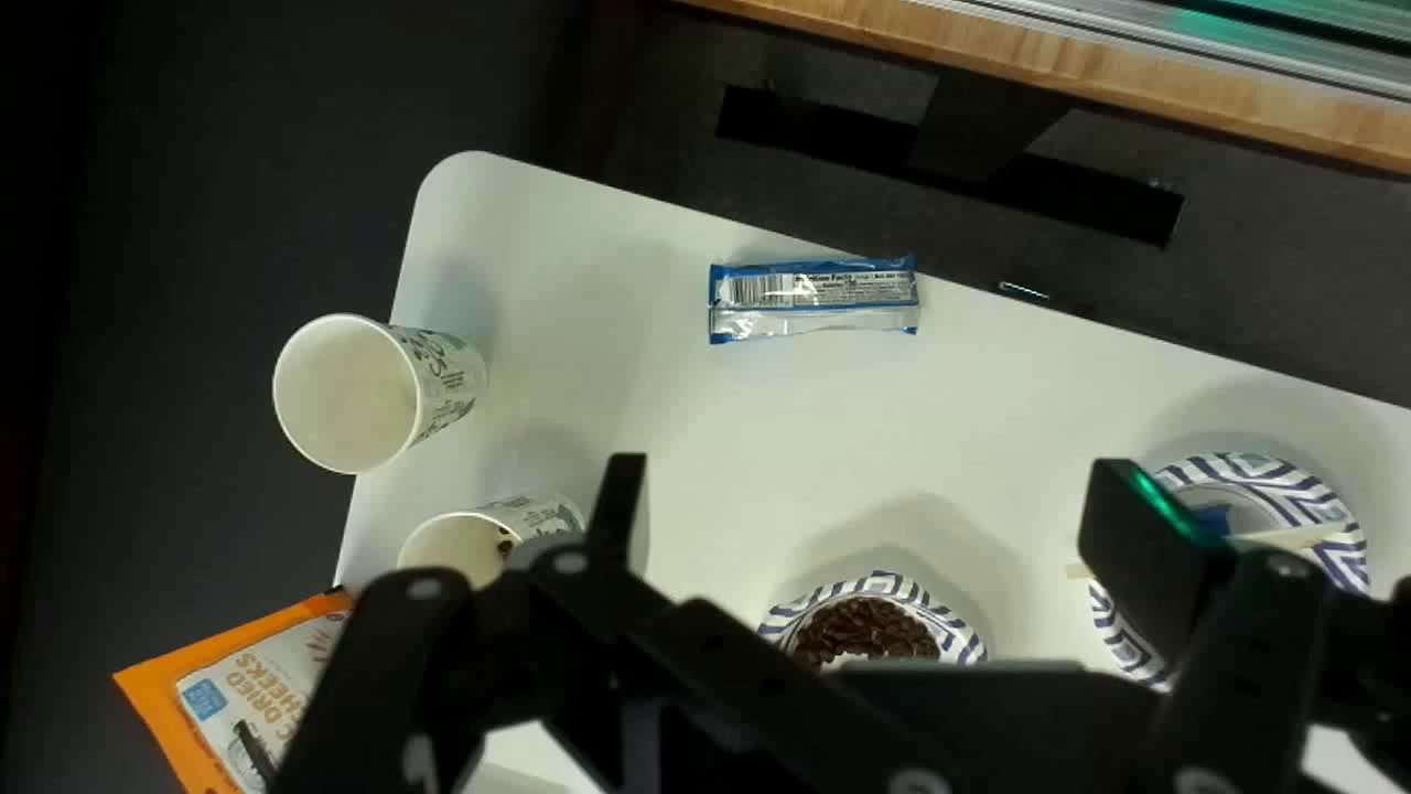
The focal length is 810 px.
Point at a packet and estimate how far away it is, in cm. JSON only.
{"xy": [815, 297], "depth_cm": 48.1}
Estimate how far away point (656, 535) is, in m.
0.548
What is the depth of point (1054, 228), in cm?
114.1
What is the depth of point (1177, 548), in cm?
12.7
